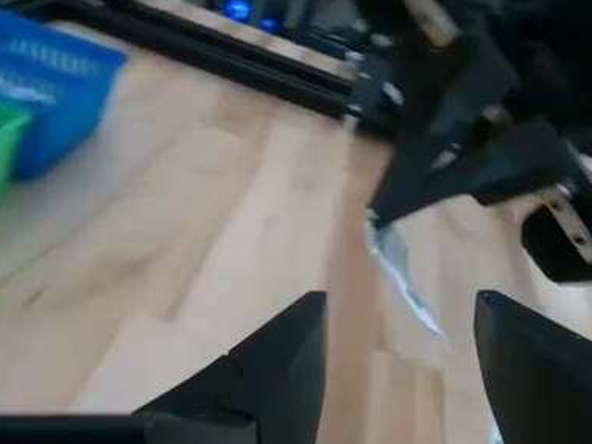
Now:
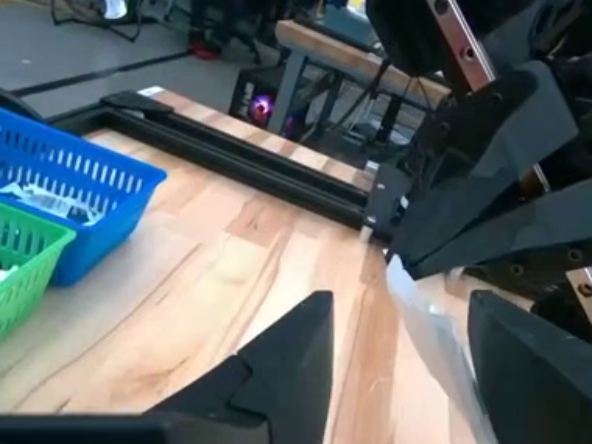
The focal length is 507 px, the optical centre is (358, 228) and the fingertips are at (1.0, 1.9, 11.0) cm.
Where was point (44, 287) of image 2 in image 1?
[4, 176]
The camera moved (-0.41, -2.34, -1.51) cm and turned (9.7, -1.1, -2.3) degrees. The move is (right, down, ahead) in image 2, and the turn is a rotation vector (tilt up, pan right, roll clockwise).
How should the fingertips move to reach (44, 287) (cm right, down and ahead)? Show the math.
Same point in image 1: (4, 176)
Lens distortion: small
Corrected for the turn = (4, 176) rotated by (-9.7, 1.1, 2.3) degrees = (21, 248)
Shift in y = 248 - 287 = -39 px
Pixels from centre = 248 - 228 = 20 px
Depth = (focal length * move down - pixels from centre * move ahead) / shift = (507 * (-2.34) - 20 * (-1.51)) / (-39) = (-1186.38 - (-30.2)) / (-39) = -1156.18 / (-39) = 29.6 cm
Right of the camera: about -18.5 cm
Down from the camera: about 3.5 cm
From the fingertips = (right, down, depth) - fingertips = (-18.5, 3.5, 29.6) - (1.0, 1.9, 11.0) = (-19.5, 1.6, 18.6) cm
Between the fingers? no
